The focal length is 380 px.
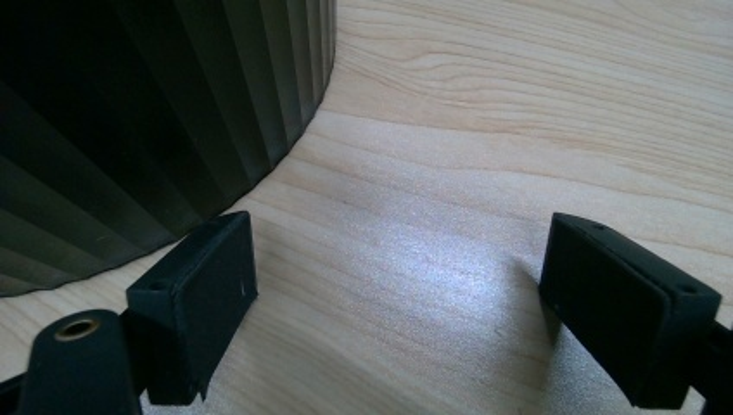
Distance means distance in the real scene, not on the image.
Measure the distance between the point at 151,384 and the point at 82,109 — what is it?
47mm

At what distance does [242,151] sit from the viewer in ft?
0.330

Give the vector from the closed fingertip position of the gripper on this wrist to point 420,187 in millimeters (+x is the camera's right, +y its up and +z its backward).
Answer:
(9, 13, -6)

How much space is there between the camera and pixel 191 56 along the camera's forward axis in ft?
0.231

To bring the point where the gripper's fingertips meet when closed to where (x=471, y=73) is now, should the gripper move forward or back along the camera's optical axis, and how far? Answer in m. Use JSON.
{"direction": "forward", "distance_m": 0.030}

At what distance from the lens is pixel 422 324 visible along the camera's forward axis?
9.9cm

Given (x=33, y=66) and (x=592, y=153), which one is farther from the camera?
(x=592, y=153)

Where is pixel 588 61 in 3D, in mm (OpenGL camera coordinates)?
(87, 57, -146)

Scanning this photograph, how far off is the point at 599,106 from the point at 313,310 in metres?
0.122

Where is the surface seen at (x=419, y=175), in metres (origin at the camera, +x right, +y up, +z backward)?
(0.017, 0.010, -0.121)

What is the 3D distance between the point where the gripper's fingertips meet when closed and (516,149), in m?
0.051

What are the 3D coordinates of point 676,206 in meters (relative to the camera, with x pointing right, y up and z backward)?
(0.097, 0.000, -0.116)

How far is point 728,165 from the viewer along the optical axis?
123 millimetres

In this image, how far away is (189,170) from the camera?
90 millimetres

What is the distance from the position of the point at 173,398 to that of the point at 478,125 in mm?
116

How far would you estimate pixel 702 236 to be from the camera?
111mm

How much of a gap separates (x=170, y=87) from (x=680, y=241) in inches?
5.50

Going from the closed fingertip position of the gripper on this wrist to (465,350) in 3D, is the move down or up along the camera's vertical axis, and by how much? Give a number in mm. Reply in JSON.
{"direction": "down", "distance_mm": 30}

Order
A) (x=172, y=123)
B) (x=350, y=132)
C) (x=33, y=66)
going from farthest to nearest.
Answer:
(x=350, y=132), (x=172, y=123), (x=33, y=66)

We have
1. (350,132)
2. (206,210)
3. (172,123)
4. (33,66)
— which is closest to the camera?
(33,66)

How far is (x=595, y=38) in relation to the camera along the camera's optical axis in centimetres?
15.2

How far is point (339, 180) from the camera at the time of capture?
0.120 meters

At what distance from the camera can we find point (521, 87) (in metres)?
0.139

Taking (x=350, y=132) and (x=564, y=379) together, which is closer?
(x=564, y=379)

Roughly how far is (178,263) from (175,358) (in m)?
0.016

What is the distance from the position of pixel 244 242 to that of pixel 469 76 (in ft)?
0.344

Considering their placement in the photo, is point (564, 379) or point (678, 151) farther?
point (678, 151)
